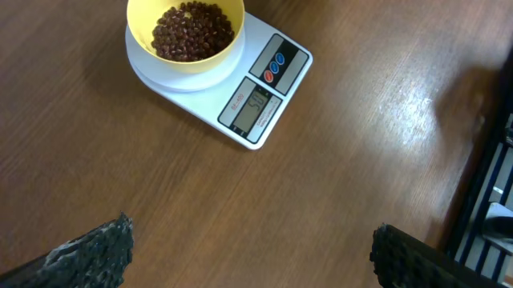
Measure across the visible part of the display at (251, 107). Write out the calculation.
Real size ~ 5.1 cm
Opposite edges: (239, 128), (261, 94)
Size in pixels = sqrt((261 - 239)**2 + (128 - 94)**2) = 40 px
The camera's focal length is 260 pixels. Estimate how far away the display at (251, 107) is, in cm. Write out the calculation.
Depth = focal length * real size / size in pixels = 260 * 5.1 / 40 = 33.1 cm
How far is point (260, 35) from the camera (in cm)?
33.6
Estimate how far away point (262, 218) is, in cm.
31.2
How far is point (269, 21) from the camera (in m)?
0.368
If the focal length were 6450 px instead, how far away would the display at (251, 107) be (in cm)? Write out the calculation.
Depth = focal length * real size / size in pixels = 6450 * 5.1 / 40 = 822.4 cm
